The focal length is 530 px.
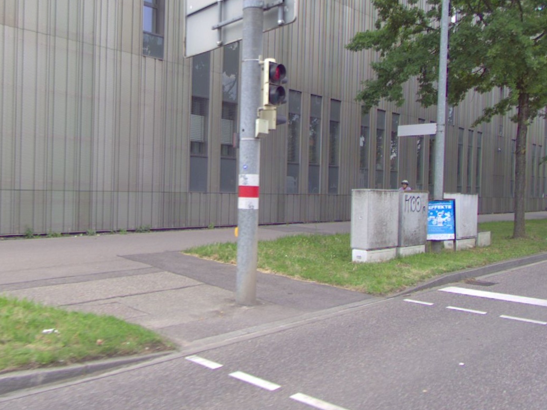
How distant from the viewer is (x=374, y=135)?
2387 centimetres

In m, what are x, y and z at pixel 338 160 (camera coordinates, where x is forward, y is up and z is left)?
(22.04, 1.74, -2.54)

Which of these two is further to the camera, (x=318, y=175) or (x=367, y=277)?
(x=318, y=175)

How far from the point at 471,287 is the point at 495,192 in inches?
1095

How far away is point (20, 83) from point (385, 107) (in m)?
16.8

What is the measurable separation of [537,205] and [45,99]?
123ft

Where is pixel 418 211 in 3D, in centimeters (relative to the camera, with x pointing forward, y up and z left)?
(1169, -11, -297)

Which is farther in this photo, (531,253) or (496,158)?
(496,158)

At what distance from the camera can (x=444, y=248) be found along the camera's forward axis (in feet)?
41.8

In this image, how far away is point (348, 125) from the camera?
2225cm

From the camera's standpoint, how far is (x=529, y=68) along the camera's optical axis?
51.5ft

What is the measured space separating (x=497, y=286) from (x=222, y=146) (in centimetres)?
999

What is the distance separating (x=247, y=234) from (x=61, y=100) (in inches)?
241

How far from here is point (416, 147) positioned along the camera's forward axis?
2675 centimetres

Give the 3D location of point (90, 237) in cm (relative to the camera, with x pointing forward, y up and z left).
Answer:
(1246, -77, 448)

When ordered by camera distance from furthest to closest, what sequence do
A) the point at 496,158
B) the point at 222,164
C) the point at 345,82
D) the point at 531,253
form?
1. the point at 496,158
2. the point at 345,82
3. the point at 222,164
4. the point at 531,253

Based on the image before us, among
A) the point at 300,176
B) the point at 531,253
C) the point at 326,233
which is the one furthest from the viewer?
the point at 300,176

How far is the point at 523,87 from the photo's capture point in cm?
1685

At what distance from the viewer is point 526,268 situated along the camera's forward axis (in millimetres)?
11496

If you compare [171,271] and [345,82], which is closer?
[171,271]

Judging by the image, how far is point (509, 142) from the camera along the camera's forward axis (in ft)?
118

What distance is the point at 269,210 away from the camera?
18.7m

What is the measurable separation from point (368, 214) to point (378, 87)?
7957mm
